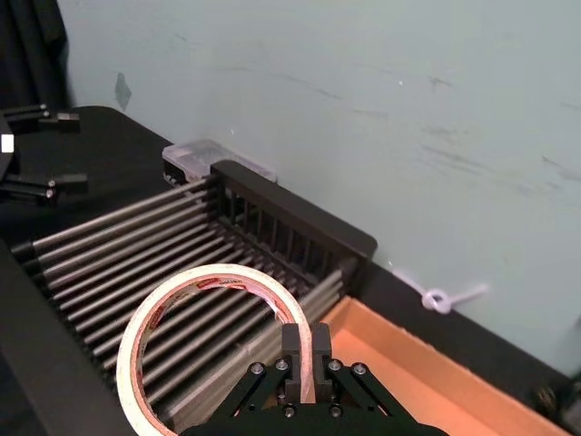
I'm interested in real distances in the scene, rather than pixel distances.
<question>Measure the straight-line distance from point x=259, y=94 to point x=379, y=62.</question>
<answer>~0.182m.</answer>
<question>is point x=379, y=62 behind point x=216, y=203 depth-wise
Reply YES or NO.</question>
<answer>NO.</answer>
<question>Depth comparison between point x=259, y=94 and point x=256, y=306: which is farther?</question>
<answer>Point x=259, y=94.</answer>
